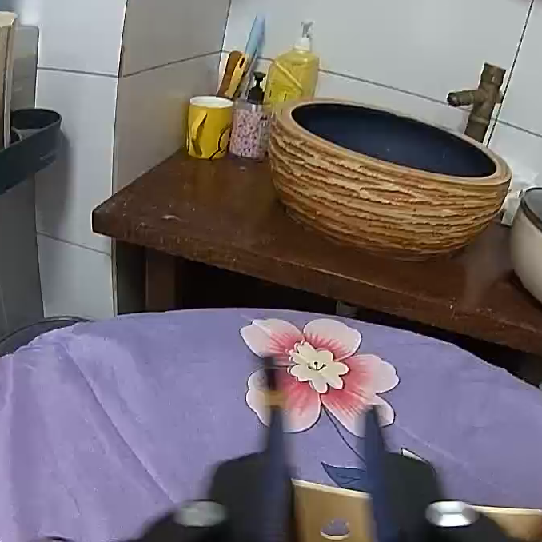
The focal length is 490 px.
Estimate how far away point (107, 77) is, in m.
0.608
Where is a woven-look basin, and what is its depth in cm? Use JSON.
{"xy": [381, 181], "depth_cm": 59.5}
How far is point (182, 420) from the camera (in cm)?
38.2
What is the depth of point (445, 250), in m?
0.687
